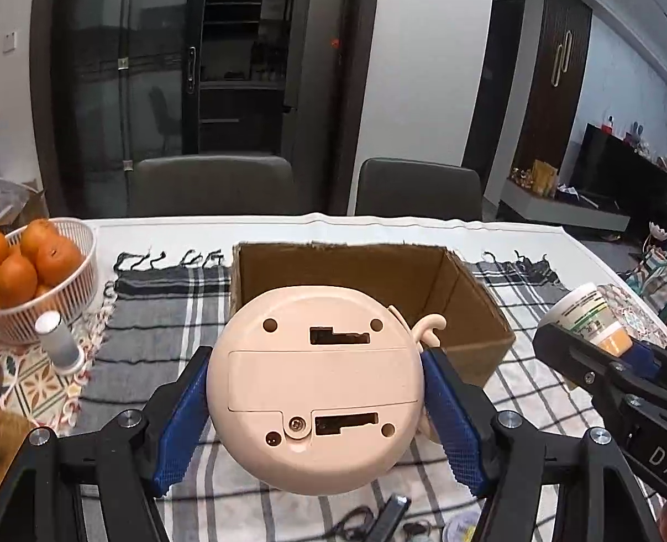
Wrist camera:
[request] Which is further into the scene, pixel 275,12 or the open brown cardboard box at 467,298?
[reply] pixel 275,12
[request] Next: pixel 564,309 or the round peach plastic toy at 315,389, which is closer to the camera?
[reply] round peach plastic toy at 315,389
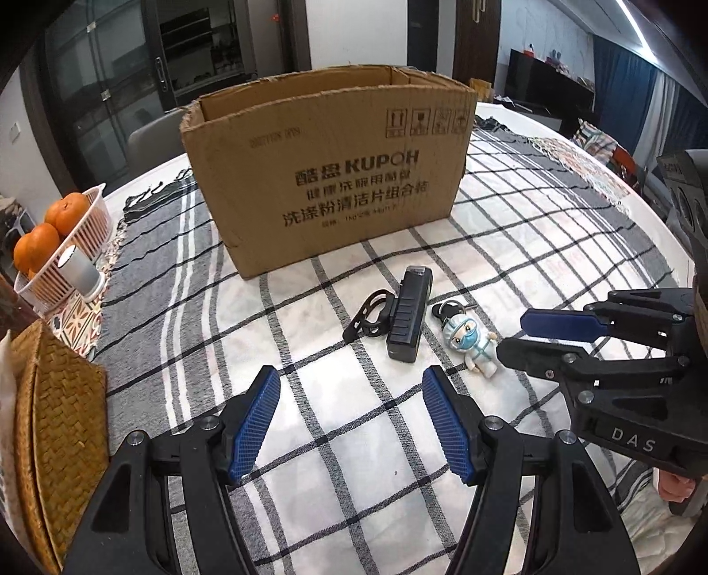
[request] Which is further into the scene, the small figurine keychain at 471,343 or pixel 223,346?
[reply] pixel 223,346
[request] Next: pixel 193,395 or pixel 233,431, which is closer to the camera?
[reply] pixel 233,431
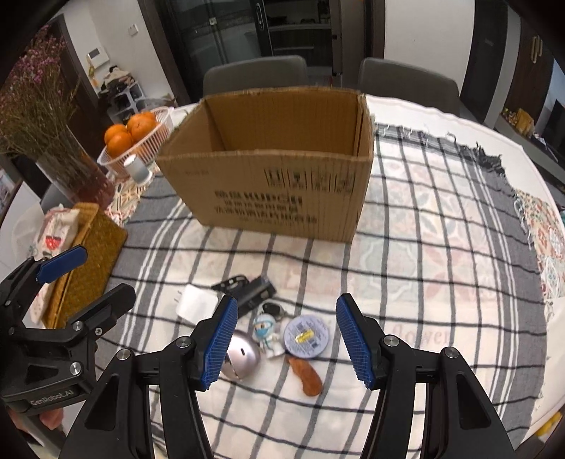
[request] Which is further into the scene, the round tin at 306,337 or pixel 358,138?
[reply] pixel 358,138
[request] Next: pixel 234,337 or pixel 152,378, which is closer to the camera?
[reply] pixel 152,378
